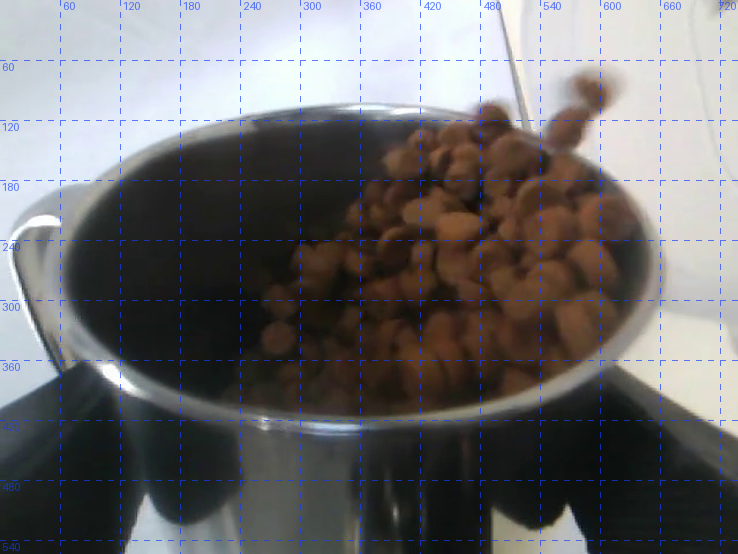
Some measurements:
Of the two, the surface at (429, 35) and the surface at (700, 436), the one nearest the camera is the surface at (700, 436).
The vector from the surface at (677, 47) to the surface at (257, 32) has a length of 23.1 centimetres.
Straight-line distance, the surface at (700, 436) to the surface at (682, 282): 28.2 centimetres.
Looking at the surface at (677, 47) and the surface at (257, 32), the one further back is the surface at (257, 32).
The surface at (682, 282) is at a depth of 32.4 centimetres.
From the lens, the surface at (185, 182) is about 12.5 centimetres away.
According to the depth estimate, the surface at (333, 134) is 13.5 centimetres from the camera.
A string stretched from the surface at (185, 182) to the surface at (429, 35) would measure 29.4 centimetres.
